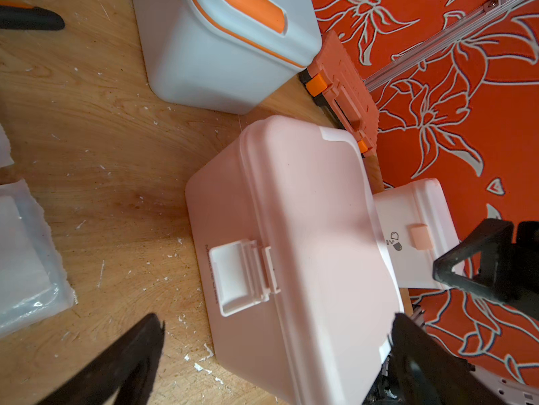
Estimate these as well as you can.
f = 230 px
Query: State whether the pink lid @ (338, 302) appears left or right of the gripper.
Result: right
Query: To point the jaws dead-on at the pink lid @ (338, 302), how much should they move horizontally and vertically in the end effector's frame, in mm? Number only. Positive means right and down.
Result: [44, 53]
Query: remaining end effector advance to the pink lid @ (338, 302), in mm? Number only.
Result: 53
